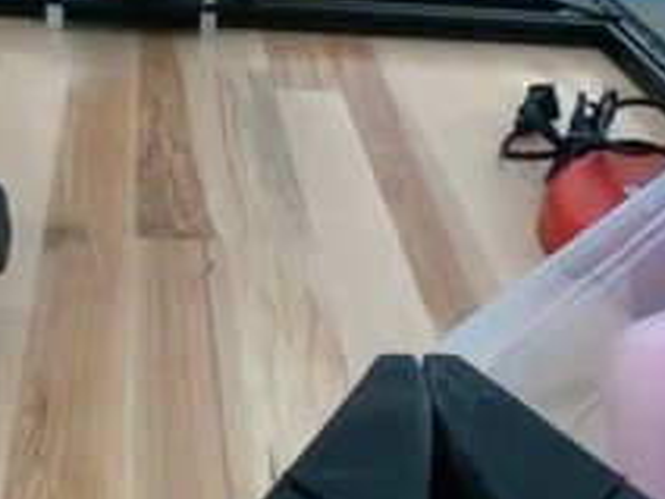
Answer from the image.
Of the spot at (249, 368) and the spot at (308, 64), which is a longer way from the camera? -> Farther: the spot at (308, 64)
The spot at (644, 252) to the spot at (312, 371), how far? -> My estimate is 198 mm.
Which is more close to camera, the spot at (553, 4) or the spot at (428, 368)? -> The spot at (428, 368) is nearer.
